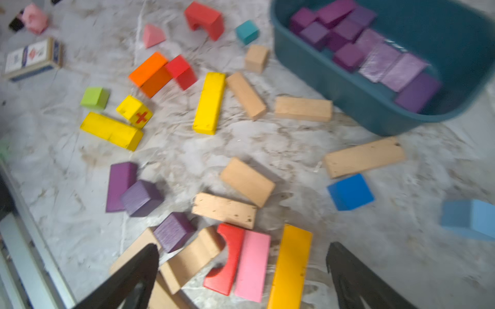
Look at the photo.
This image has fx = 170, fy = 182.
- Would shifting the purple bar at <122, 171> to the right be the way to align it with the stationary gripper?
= yes
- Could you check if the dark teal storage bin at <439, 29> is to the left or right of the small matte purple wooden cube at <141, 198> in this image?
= right
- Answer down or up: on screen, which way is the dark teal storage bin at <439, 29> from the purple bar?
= up
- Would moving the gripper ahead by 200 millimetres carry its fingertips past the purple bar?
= yes
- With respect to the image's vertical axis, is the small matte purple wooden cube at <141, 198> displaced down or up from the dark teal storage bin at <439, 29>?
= down
